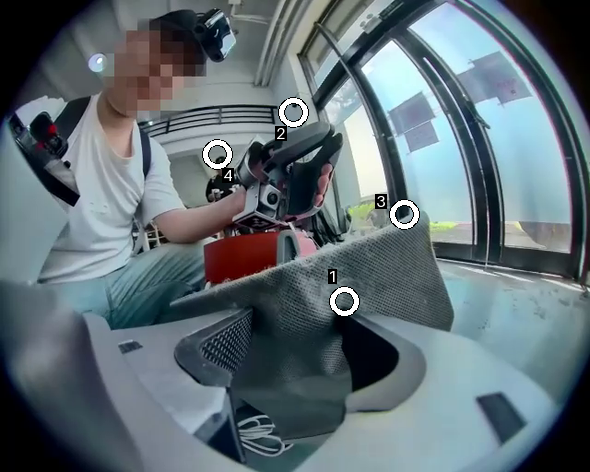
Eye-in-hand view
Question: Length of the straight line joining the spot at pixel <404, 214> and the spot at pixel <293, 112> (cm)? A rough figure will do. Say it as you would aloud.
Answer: two hundred forty-three centimetres

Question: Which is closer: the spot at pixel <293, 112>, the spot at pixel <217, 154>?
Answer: the spot at pixel <293, 112>

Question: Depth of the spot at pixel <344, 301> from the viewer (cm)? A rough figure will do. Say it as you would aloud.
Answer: ten centimetres

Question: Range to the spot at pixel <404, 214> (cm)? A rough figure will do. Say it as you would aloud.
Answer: one hundred thirteen centimetres

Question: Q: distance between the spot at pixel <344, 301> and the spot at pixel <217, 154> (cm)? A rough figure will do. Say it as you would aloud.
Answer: three hundred fifty-three centimetres

